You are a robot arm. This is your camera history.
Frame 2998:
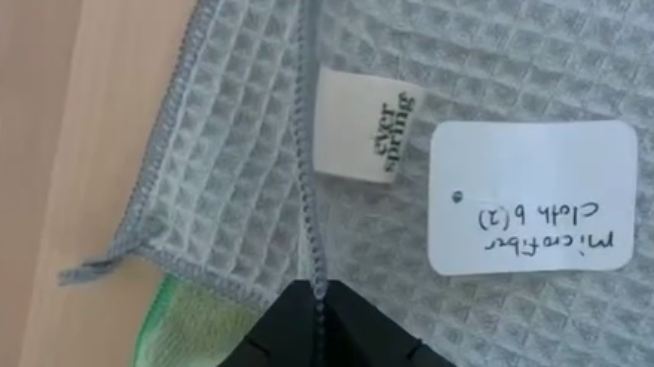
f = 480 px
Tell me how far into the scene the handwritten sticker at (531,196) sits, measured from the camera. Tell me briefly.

The range from the camera to the handwritten sticker at (531,196) is 12 centimeters.

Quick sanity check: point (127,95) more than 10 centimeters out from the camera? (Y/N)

Y

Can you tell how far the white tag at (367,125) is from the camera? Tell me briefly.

In this image, the depth of the white tag at (367,125) is roughly 12 centimeters.

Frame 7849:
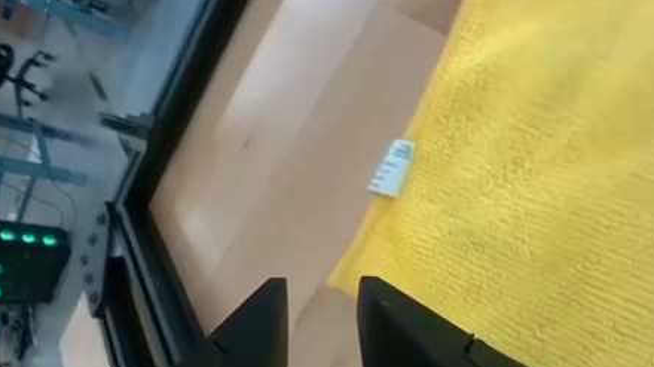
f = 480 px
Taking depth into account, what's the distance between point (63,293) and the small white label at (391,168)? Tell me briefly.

The straight-line distance between point (63,293) and the small white label at (391,168) is 315 centimeters.

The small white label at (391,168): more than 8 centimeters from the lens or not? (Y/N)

Y

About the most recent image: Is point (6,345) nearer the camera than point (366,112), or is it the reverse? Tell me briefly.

Of point (6,345) and point (366,112), the lower depth value goes to point (366,112).

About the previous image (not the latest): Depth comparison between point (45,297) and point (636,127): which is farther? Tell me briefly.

Of point (45,297) and point (636,127), the more remote from the camera is point (45,297).

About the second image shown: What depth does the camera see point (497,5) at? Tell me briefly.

The z-distance from the camera to point (497,5) is 17 centimeters.

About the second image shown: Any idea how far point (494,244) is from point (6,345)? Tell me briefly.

Measured point to point, point (494,244) and point (6,345) are 392 centimeters apart.

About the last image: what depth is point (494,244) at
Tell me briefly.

The camera is separated from point (494,244) by 15 centimeters.

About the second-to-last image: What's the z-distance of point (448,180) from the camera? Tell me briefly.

Relative to the camera, point (448,180) sits at a depth of 12 centimeters.

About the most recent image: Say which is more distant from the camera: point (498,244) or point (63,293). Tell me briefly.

Comparing point (63,293) and point (498,244), the more distant object is point (63,293).

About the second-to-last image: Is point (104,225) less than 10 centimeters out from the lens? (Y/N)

N

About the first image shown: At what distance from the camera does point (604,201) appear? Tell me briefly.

Point (604,201) sits 11 centimeters from the camera.

